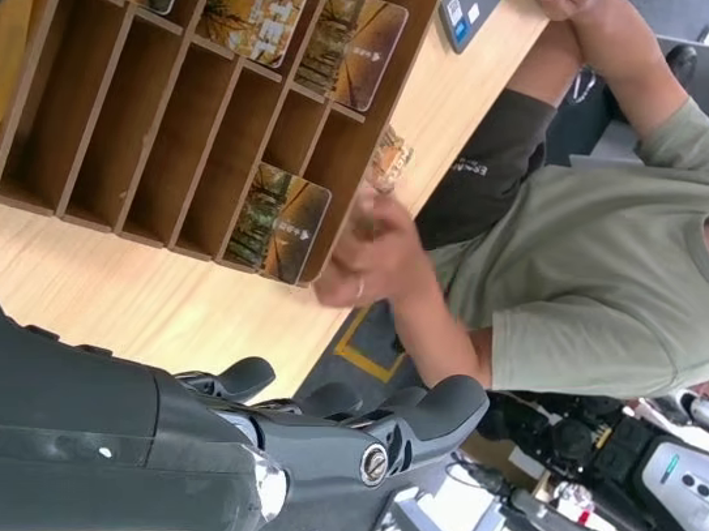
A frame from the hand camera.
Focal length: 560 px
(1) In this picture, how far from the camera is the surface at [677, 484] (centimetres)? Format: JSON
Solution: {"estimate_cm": 168}
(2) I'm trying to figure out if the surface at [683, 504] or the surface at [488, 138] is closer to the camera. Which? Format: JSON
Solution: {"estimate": "surface at [488, 138]"}
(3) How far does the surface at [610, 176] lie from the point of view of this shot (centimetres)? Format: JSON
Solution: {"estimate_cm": 87}
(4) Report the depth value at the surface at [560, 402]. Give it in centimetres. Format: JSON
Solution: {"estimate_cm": 188}
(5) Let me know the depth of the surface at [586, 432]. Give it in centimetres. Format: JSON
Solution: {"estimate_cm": 179}
